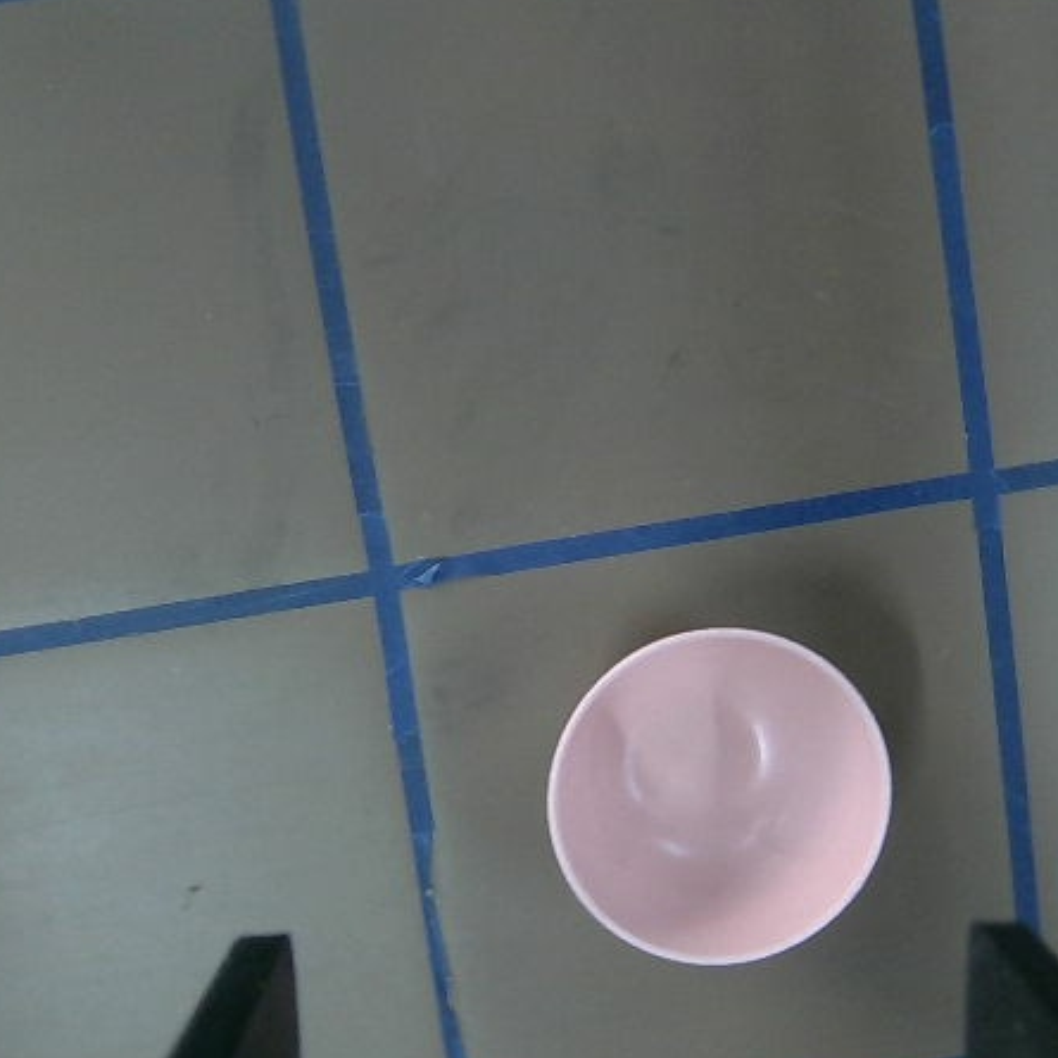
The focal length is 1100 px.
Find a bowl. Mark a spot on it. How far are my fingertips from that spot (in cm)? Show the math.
Where the fingertips would meet: at (624, 955), depth ≈ 16.0 cm
Bowl: at (719, 781), depth ≈ 43.0 cm
Forward = object depth − fingertip depth = 43.0 − 16.0 = 27.0 cm
Right of the fingertips ≈ 5.7 cm
Down from the fingertips ≈ 2.9 cm
Distance = √(forward² + right² + down²) = √(27.0² + 5.7² + 2.9²) = 27.7 cm
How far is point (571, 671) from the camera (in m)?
0.429
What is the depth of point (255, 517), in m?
0.417
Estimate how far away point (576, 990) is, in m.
0.443
